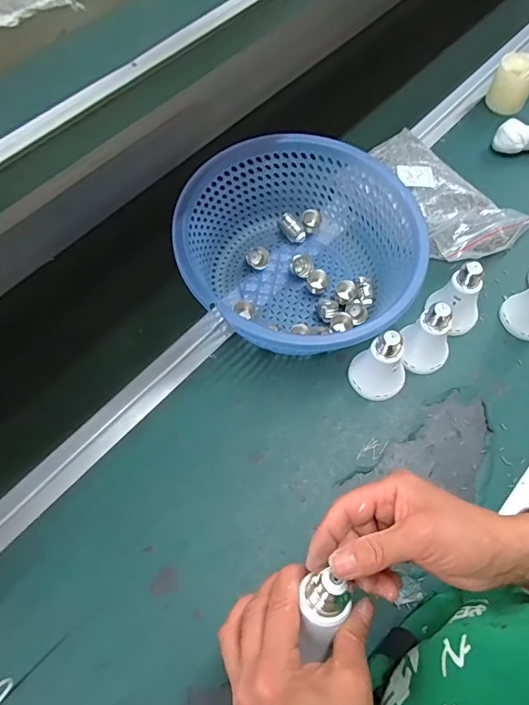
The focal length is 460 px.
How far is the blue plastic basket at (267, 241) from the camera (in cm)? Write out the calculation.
Edges: (172, 244), (429, 244)
True size ≈ 30.7 cm
Size in the image = 429 − 172 = 257 px
Depth = focal length × true size / size in the image = 460 × 30.7 / 257 = 54.9 cm
